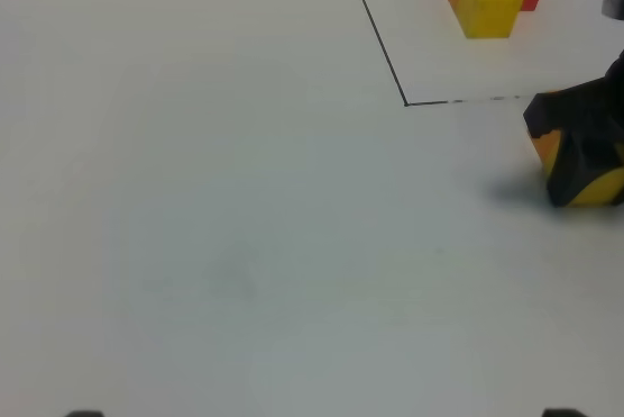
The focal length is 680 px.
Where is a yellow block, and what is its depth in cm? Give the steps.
Position in the image: (484, 14)
Edge pixels: (457, 15), (516, 15)
Apparent span = 516 - 457 = 59 px
Physical span ≈ 5.2 cm
Distance from the camera = focal length × physical span / apparent span = 680 × 5.2 / 59 = 59.9 cm
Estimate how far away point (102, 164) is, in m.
0.473
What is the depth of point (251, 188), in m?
0.472
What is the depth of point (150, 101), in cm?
51.6
